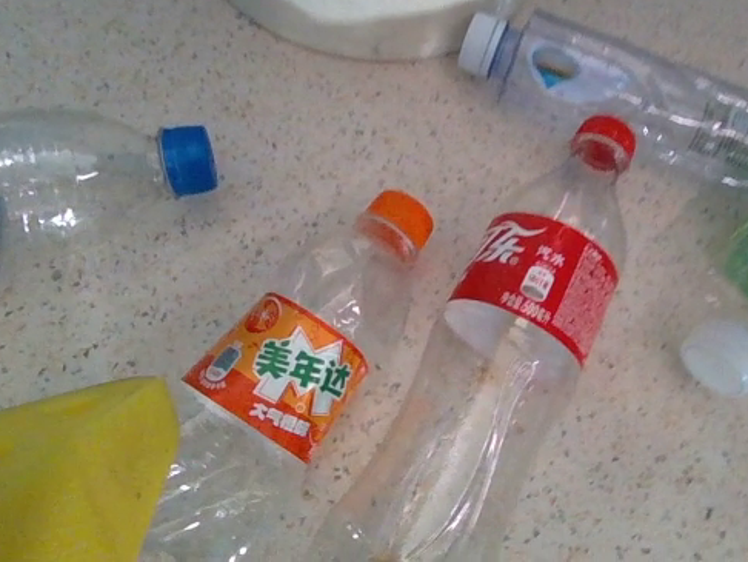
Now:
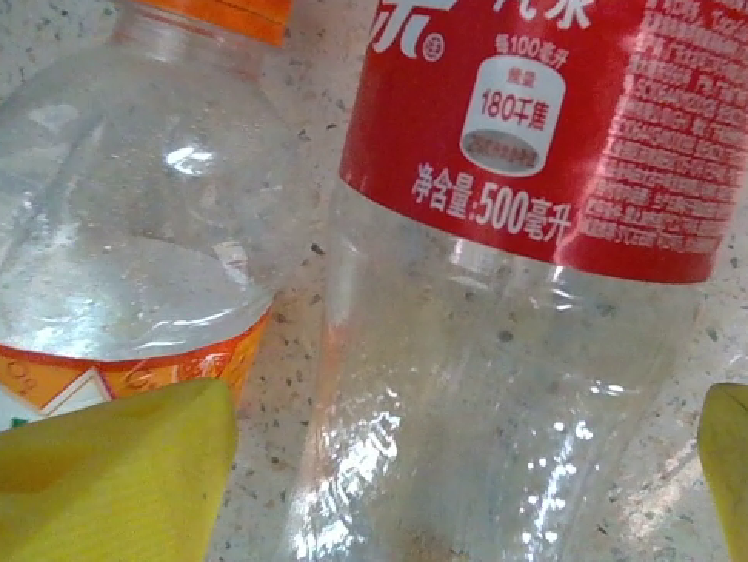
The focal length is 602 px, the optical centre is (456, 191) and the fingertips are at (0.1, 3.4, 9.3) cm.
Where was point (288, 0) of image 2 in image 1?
[424, 240]
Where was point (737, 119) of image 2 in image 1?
[596, 310]
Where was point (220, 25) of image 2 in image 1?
[408, 236]
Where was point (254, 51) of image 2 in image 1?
[410, 252]
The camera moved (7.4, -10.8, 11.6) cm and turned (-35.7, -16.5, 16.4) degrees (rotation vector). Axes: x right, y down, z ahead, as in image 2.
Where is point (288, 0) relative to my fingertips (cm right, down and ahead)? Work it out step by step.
In image 1: (424, 240)
Lens distortion: small
With the camera's turn undone = (424, 240) rotated by (35.7, 16.5, -16.4) degrees = (568, -193)
Shift in x = 568 - 288 = 280 px
Pixels from centre = 568 - 456 = 112 px
Depth = (focal length * move right - pixels from centre * move ahead) / shift = (602 * 7.4 - 112 * 11.6) / 280 = (4454.8 - 1299.2) / 280 = 3155.6 / 280 = 11.3 cm
Right of the camera = (x - centre x) * depth / focal length = (288 - 456) * 11.3 / 602 = -3.2 cm
Down from the camera = (y - centre y) * depth / focal length = (0 - 191) * 11.3 / 602 = -3.6 cm
Offset = (right, down, depth) - fingertips = (-3.2, -3.6, 11.3) - (0.1, 3.4, 9.3) = (-3.3, -7.0, 2.0) cm
Between the fingers? no
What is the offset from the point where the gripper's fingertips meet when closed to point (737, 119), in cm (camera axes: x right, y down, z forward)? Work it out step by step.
In image 1: (596, 310)
Lens distortion: small
With the camera's turn undone = (596, 310) rotated by (35.7, 16.5, -16.4) degrees = (803, -181)
Shift in y = -181 - 119 = -300 px
Pixels from centre = -181 - 191 = -372 px
Depth = (focal length * move down - pixels from centre * move ahead) / shift = (602 * (-10.8) - (-372) * 11.6) / (-300) = (-6501.6 - (-4315.2)) / (-300) = -2186.4 / (-300) = 7.3 cm
Right of the camera = (x - centre x) * depth / focal length = (737 - 456) * 7.3 / 602 = 3.4 cm
Down from the camera = (y - centre y) * depth / focal length = (119 - 191) * 7.3 / 602 = -0.9 cm
Offset = (right, down, depth) - fingertips = (3.4, -0.9, 7.3) - (0.1, 3.4, 9.3) = (3.3, -4.3, -2.0) cm
Between the fingers? no
